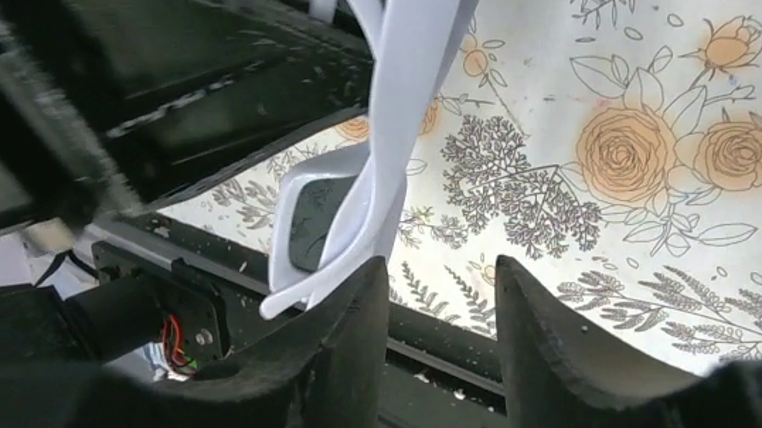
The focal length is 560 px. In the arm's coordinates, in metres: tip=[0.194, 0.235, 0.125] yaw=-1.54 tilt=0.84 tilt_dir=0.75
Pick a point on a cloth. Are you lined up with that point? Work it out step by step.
Cloth: at (657, 128)
Going straight down, the gripper lands at: (596, 188)
Gap right in the picture: about 0.024 m
Gap up in the picture: about 0.028 m
Picture right, in the arm's axes = (cos(yaw), sin(yaw)) = (cos(-1.54), sin(-1.54)) = (0.031, -1.000)
Picture up, in the arm's axes = (-sin(yaw), cos(yaw)) = (1.000, 0.031)
Move = gap right * picture right + gap up * picture up = 0.024 * (0.031, -1.000) + 0.028 * (1.000, 0.031) = (0.029, -0.023) m
Target = tip + move = (0.194, 0.235) + (0.029, -0.023) = (0.223, 0.212) m
Distance to move = sqrt(0.029^2 + (-0.023)^2) = 0.037 m
Lined up (within 0.02 m)? 0.037 >= 0.02, so no
